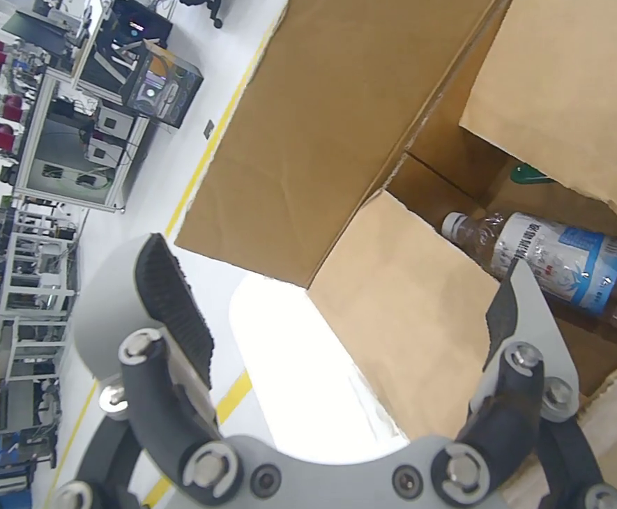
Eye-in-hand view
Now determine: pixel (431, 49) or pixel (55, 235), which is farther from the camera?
Pixel (55, 235).
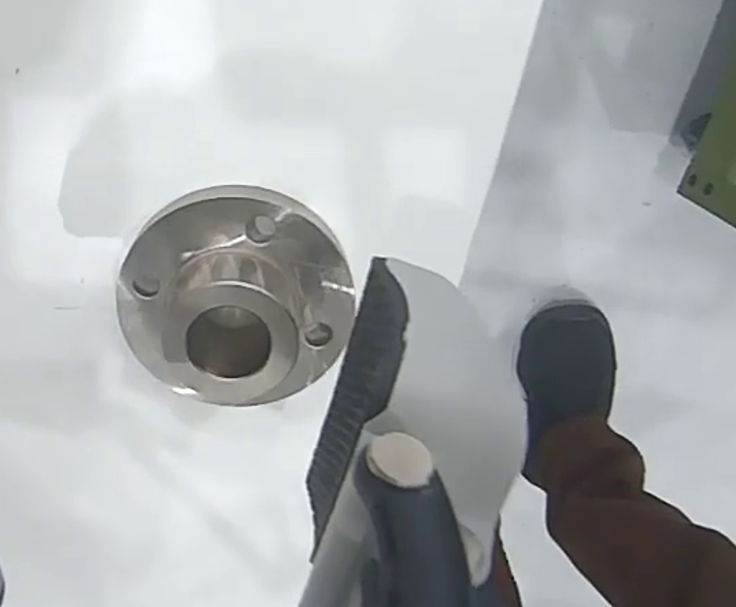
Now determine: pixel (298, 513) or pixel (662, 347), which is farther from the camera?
Pixel (662, 347).
